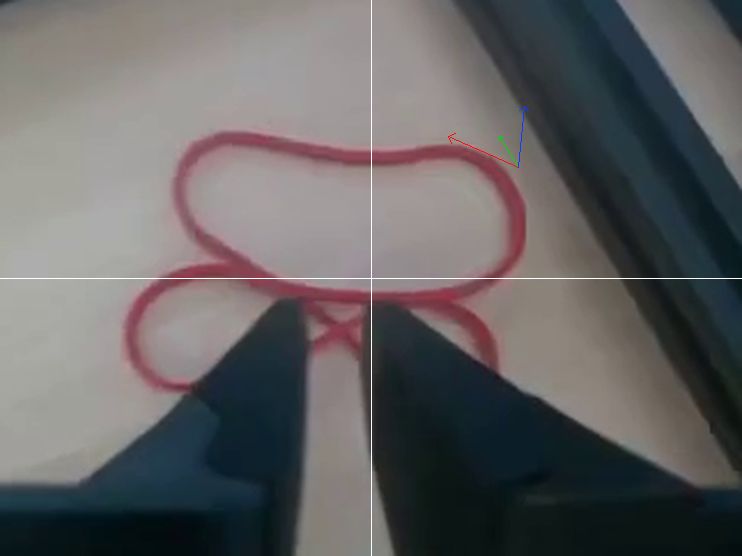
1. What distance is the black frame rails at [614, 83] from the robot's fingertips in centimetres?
7.9
